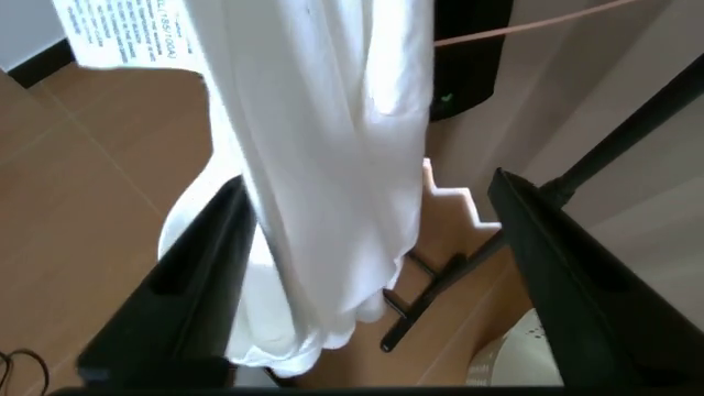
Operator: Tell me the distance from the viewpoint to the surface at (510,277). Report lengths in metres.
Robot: 1.200 metres
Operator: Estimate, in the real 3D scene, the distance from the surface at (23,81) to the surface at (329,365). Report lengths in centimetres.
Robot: 168.6 centimetres
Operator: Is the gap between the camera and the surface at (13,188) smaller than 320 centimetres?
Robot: Yes
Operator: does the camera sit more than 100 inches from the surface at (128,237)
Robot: No
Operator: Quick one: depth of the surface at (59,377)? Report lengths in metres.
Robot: 1.076 metres
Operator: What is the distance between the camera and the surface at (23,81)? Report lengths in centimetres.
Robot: 145.6 centimetres
